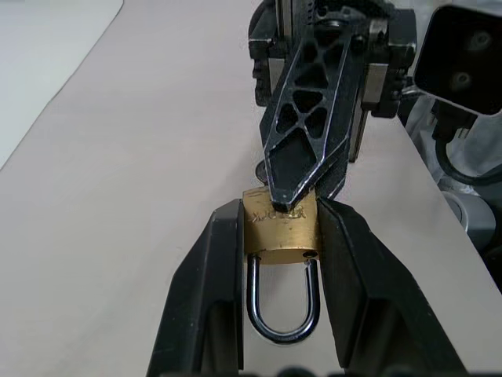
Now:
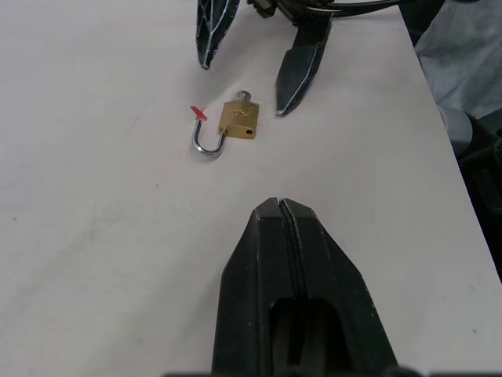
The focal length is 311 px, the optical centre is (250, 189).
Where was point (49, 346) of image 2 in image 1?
out of view
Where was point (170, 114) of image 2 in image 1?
[180, 242]
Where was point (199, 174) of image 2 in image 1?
hidden
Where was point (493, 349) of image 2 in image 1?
out of view
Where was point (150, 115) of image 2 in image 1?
[162, 245]
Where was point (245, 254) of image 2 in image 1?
on the gripper
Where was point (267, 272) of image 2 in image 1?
on the gripper
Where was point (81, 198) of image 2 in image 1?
[105, 341]
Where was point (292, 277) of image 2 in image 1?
on the gripper
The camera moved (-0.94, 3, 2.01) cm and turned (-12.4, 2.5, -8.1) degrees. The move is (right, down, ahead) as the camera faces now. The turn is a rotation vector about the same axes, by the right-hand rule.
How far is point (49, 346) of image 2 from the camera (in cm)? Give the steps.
Same point in image 1: out of view, so can't triangulate
Depth by eye ≈ 12.4 cm
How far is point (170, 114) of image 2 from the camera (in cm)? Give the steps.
Same point in image 1: (180, 242)
Lens distortion: small
With the camera's turn undone = (180, 242) rotated by (12.4, -2.5, 8.1) degrees = (164, 163)
Disparity in y = 163 − 114 = 49 px
Pixels from centre = 163 − 189 = -26 px
Depth = (focal length × move down − pixels from centre × move ahead) / disparity = (311 × 3 − (-26) × 2.01) / 49 = (933 − (-52.26)) / 49 = 985.26 / 49 = 20.1 cm
